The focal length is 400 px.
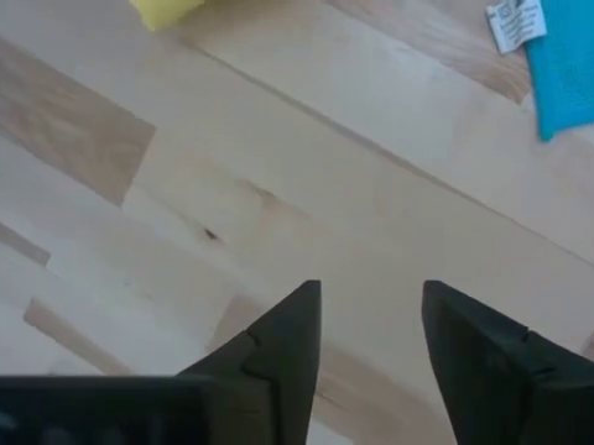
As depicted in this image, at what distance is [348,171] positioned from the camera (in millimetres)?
184

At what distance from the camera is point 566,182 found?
16.1 cm

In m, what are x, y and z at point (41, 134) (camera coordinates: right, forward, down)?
(-0.132, 0.222, -0.046)

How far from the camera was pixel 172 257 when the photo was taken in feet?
0.693

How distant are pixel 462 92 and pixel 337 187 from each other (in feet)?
0.225

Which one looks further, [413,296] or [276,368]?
[413,296]

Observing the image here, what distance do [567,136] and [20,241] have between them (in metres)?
0.278

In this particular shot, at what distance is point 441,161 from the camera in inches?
6.83

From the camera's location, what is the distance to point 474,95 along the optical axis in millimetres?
167

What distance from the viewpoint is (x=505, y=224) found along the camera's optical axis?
16.9cm

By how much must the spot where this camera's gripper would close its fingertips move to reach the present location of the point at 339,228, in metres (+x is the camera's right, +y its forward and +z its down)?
(-0.001, 0.081, -0.017)

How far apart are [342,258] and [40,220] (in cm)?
16.4

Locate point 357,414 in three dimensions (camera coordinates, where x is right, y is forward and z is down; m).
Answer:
(0.030, 0.196, 0.095)

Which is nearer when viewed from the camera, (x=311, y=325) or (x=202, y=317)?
(x=311, y=325)

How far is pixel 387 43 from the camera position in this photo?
6.85 inches

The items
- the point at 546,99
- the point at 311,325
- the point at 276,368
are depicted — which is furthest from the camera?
the point at 546,99

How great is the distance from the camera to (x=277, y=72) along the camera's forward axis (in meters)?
0.188

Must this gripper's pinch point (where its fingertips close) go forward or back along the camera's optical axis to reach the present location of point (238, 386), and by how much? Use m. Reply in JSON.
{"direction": "back", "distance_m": 0.065}

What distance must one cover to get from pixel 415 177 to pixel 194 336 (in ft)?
0.449

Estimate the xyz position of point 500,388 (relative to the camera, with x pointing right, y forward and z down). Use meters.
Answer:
(0.034, 0.063, 0.028)

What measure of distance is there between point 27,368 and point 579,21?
1.067ft

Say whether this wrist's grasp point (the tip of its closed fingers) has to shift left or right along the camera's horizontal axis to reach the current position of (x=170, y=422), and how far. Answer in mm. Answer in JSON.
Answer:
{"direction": "left", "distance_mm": 32}

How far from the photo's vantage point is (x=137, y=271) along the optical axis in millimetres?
217

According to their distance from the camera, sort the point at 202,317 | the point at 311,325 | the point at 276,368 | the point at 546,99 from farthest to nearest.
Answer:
the point at 202,317, the point at 546,99, the point at 311,325, the point at 276,368

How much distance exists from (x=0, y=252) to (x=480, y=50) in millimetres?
268

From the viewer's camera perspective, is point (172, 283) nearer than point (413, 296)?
No

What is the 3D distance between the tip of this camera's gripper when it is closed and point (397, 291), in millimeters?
82
